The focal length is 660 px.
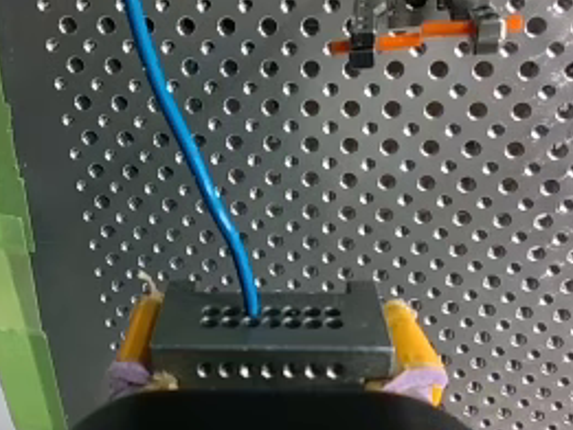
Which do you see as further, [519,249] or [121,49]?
[519,249]

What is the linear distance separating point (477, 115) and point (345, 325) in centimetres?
23.8

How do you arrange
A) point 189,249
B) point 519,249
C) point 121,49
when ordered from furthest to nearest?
point 189,249
point 519,249
point 121,49

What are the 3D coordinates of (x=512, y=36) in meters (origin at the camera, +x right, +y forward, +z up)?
(0.102, 0.303, 0.080)

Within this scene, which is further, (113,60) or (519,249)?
(519,249)

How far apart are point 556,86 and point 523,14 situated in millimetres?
38

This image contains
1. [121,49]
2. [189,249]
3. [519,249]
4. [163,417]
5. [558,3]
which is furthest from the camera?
[189,249]

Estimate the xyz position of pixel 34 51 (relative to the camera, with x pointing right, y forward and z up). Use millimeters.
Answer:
(-129, 335, 83)

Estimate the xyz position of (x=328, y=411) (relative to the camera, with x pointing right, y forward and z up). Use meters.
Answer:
(0.005, 0.081, -0.024)

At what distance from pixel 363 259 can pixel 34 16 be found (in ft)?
0.71

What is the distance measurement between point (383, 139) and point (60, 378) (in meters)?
0.28

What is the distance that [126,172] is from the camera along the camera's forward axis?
366 millimetres

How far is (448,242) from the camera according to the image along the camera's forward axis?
36.1cm

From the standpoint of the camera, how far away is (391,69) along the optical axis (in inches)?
12.64

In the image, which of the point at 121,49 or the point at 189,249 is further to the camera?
the point at 189,249

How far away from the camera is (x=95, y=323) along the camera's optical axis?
42.6 centimetres

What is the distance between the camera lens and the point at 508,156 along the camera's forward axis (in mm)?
333

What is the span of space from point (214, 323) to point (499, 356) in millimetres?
319

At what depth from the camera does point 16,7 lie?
0.33 meters

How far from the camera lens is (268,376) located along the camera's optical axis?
0.11 meters

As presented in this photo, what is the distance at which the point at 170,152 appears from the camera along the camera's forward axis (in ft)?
1.16

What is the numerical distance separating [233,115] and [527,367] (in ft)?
0.75

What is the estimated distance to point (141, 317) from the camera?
123mm
